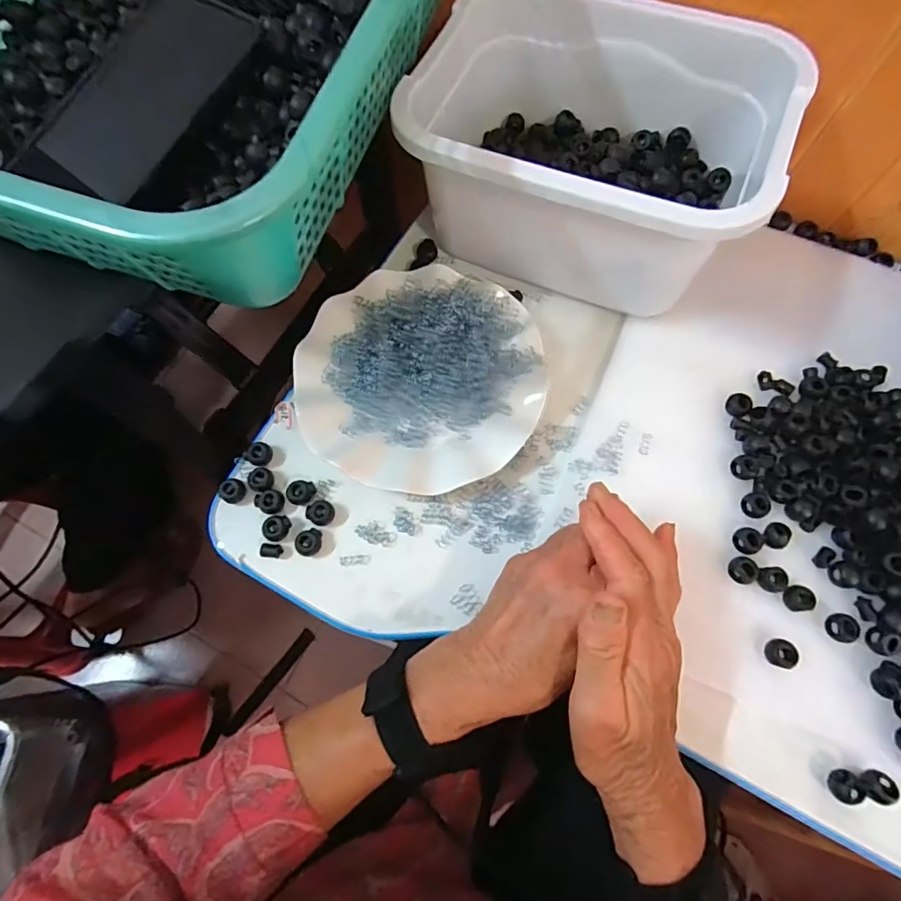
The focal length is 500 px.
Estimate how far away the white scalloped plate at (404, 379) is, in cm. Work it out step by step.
Edge pixels: (292, 379), (548, 379)
True span ≈ 19.1 cm
Span in the image = 548 - 292 = 256 px
Depth = focal length × true span / span in the image = 500 × 19.1 / 256 = 37.3 cm
